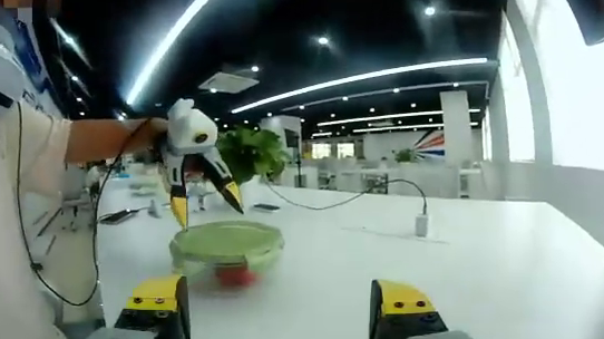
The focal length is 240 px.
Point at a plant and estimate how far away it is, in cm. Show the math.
Pixel: (253, 154)
Edge pixels: (249, 129), (257, 175)
Apparent size = √((257 − 249)² + (175 − 129)²) = 47 px
Physical size ≈ 16.7 cm
Distance = focal length × physical size / apparent size = 240 × 16.7 / 47 = 85.3 cm
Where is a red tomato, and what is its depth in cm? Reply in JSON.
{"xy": [236, 274], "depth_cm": 31.2}
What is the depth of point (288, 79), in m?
4.44
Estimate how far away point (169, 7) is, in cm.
210.4
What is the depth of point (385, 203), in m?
0.93
